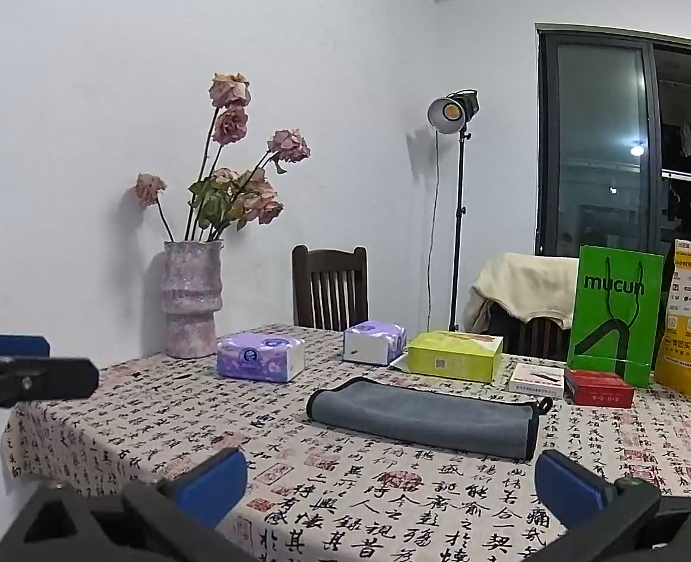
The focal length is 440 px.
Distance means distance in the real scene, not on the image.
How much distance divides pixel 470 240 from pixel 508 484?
1.99 metres

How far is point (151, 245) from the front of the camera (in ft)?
2.96

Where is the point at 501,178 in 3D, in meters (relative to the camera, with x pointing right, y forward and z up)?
(0.810, 2.214, 0.567)

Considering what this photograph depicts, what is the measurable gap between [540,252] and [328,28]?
1.55 meters

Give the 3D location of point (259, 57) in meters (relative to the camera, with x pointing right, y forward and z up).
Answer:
(-0.257, 1.136, 0.642)

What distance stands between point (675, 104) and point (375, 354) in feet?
11.45

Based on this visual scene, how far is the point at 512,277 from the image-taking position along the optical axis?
1.64m

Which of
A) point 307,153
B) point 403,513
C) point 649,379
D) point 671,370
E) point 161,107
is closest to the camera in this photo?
point 403,513

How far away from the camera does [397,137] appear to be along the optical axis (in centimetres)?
200.6

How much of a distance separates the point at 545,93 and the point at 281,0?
5.297 ft

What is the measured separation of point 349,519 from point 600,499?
314mm

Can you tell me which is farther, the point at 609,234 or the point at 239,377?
the point at 609,234

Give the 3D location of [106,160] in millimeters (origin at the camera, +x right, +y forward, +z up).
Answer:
(-482, 777, 256)

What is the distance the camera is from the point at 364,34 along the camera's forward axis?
1.64 metres

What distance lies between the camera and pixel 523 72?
2131 millimetres

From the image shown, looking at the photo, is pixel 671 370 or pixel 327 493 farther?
pixel 671 370

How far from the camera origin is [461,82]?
2281mm

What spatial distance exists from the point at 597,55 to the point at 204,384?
2556 mm

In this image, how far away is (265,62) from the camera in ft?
3.81

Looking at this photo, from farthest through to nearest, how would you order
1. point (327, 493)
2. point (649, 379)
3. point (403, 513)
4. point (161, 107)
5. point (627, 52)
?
point (627, 52) → point (161, 107) → point (649, 379) → point (327, 493) → point (403, 513)

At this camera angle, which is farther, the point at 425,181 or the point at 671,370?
the point at 425,181

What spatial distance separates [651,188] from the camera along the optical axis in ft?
6.20

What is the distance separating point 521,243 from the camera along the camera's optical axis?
2179 mm
